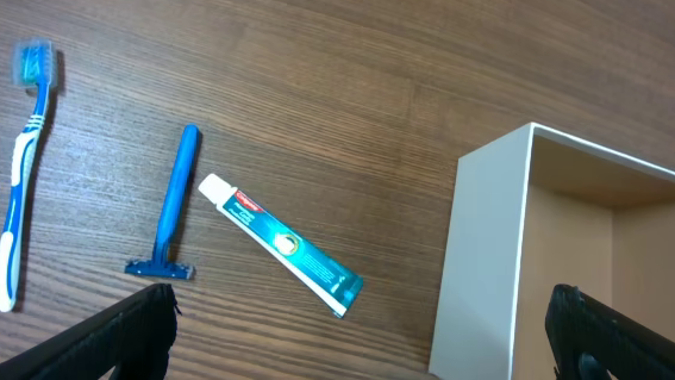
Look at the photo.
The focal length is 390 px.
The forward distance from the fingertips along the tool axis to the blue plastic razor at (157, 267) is 136 mm.
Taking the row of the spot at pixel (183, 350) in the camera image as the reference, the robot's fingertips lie above it.
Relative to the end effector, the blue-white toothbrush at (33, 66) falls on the left.
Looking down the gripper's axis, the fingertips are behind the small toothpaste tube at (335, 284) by 155 mm.
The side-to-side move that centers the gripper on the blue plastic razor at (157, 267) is 141 mm left.
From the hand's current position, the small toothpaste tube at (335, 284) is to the left.
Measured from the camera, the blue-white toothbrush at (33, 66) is 269 mm away.
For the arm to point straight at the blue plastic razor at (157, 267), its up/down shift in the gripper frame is 106 mm down.
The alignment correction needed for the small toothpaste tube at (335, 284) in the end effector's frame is 21 mm left and 139 mm down.
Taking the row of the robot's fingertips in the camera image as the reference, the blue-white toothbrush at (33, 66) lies above it.
